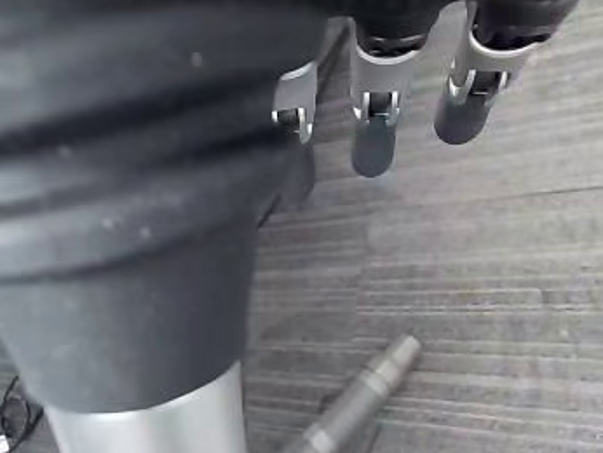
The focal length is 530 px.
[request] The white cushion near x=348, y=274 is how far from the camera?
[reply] white cushion not visible
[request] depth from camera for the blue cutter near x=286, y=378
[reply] not in this picture
